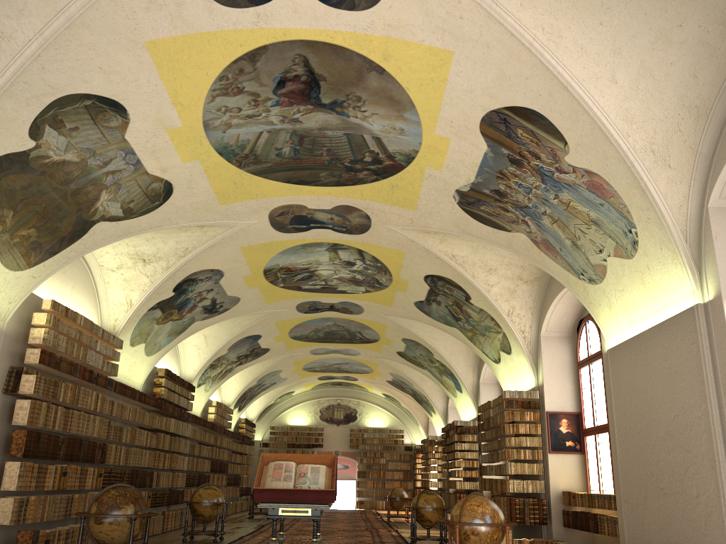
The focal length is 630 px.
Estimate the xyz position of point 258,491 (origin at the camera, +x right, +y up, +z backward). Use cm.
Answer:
(-160, -318, -964)

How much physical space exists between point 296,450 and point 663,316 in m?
32.4

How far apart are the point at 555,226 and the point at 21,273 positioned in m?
9.61

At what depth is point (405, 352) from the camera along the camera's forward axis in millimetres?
26506

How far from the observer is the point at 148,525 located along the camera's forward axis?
10.5 meters

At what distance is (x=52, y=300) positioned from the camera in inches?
477

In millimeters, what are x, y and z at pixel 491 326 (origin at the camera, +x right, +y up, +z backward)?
(3536, -1165, -17275)

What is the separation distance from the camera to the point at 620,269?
33.8ft

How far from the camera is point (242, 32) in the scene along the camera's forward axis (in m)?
8.71

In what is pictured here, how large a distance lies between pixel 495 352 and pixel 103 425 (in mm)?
10659

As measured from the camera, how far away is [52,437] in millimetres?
12220

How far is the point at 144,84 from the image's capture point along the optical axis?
933 centimetres

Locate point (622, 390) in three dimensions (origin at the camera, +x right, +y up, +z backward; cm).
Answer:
(450, -184, -1088)

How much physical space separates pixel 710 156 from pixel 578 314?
7.53m

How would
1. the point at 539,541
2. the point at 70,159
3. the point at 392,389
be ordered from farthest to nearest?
the point at 392,389 > the point at 539,541 > the point at 70,159

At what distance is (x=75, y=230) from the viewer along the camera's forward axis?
11.8 m

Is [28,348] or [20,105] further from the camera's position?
[28,348]

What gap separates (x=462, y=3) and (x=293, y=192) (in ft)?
21.5

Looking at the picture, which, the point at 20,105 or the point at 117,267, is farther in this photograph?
the point at 117,267

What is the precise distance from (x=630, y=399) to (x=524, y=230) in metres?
3.61

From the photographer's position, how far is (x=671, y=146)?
27.8 ft

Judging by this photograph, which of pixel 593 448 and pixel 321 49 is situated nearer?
pixel 321 49

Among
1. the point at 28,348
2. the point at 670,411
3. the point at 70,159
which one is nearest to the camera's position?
the point at 670,411
